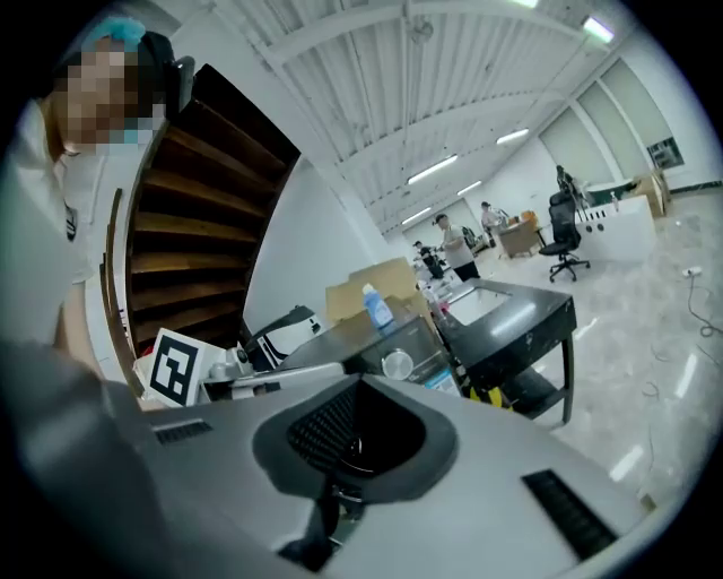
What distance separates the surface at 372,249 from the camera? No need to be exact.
Measured from the camera, the surface at 372,249 is 160 centimeters away.
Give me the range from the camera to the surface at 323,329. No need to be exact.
Measured from the camera, the surface at 323,329 is 147 centimeters away.
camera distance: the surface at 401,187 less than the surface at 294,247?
no
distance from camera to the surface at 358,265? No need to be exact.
The surface at 358,265 sits 147 centimeters from the camera.
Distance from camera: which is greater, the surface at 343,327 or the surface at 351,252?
Given the surface at 343,327 and the surface at 351,252, the farther one from the lens is the surface at 351,252.
